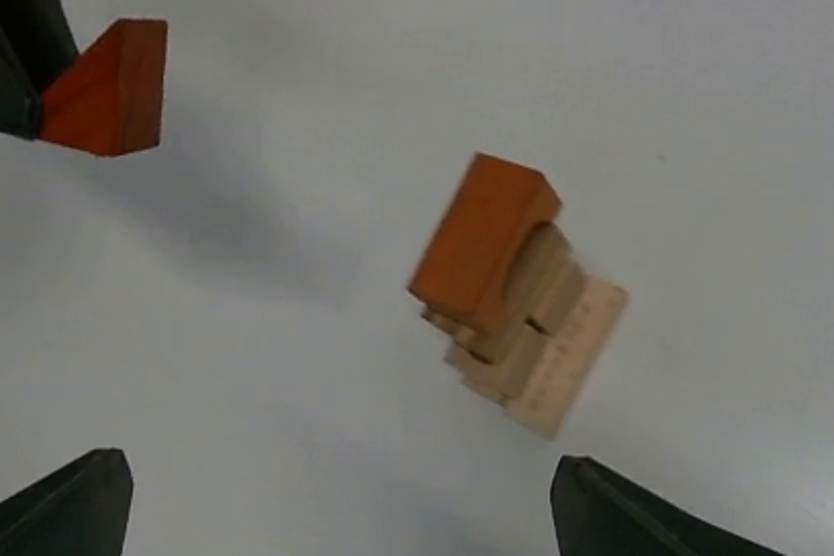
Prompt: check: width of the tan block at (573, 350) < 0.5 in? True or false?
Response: false

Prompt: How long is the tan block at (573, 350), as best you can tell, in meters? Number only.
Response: 0.073

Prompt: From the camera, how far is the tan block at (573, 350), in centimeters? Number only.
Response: 36.1

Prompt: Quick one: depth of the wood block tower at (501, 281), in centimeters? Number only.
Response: 29.9

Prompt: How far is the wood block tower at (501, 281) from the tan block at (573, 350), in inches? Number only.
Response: 3.1

